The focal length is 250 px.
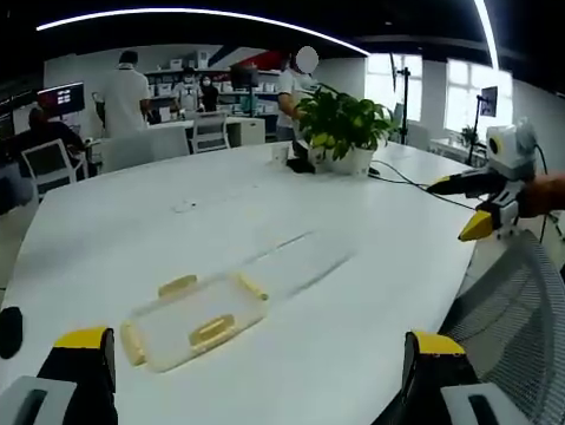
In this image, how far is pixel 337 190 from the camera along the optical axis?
0.749m

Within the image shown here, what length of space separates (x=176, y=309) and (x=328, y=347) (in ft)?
0.679

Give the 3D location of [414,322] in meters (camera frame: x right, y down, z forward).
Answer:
(0.192, 0.155, 0.297)

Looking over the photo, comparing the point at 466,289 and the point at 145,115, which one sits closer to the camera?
the point at 466,289

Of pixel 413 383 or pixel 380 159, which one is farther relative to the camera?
pixel 380 159

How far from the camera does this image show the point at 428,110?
184.76 inches

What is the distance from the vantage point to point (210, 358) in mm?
242

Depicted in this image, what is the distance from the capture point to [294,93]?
5.612ft

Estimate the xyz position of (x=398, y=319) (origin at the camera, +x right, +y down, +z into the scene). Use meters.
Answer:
(0.167, 0.149, 0.305)

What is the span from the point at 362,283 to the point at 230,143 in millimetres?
3389

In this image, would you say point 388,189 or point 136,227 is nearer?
point 136,227

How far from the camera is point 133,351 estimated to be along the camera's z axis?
0.748ft

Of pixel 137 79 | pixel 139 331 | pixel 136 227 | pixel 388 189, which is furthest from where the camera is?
pixel 137 79

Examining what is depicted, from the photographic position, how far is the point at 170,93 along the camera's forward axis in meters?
4.787

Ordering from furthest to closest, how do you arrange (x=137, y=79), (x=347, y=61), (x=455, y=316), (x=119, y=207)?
(x=347, y=61) > (x=137, y=79) > (x=119, y=207) > (x=455, y=316)

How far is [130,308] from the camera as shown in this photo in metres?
0.289

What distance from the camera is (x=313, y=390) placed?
8.43 inches

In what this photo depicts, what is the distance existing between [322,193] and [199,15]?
5532 millimetres

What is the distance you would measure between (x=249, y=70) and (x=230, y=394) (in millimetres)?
4719

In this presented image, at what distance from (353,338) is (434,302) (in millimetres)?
164

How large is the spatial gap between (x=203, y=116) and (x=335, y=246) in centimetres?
299.6

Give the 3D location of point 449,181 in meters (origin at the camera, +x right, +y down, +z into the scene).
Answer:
(0.276, -0.052, 0.341)

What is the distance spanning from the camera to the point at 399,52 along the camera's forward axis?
4.775 meters
